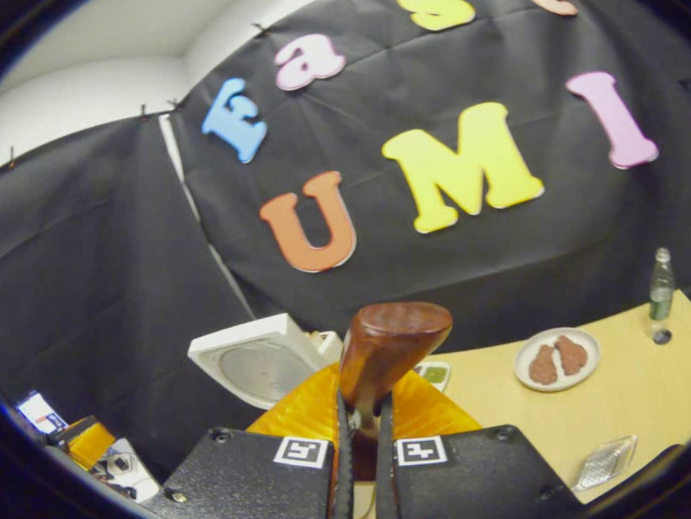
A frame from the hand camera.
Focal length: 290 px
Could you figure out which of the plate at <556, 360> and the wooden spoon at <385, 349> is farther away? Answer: Farther: the plate
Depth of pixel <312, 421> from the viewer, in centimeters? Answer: Pixel <312, 421> sits about 9 cm away.
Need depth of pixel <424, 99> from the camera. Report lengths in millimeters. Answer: That's 625 mm.
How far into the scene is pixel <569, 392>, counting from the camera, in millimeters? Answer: Close to 357 mm.
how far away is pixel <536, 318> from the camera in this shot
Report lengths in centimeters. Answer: About 63 cm from the camera.
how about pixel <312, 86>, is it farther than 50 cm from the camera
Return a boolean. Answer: True
